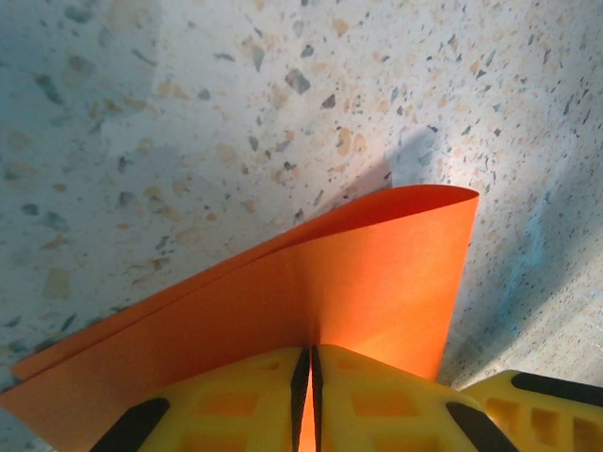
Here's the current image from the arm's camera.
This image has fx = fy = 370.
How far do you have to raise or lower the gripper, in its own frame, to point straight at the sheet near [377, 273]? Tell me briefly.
Shift 0.022 m up.
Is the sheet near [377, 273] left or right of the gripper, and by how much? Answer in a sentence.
The off-center distance of the sheet near [377, 273] from the gripper centerline is 0.017 m to the right.
